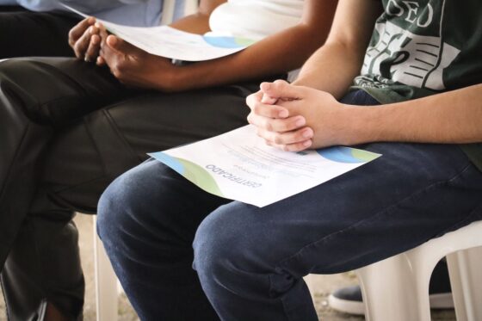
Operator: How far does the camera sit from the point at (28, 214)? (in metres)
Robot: 1.631 m.
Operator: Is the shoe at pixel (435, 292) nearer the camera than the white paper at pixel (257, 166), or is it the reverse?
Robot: The white paper.
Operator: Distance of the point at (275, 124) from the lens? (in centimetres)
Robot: 138.3 cm.
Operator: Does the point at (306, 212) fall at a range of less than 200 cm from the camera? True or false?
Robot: True.
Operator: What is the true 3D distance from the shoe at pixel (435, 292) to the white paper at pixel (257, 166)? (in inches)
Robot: 29.5 in.
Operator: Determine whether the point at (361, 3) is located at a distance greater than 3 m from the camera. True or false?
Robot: False.
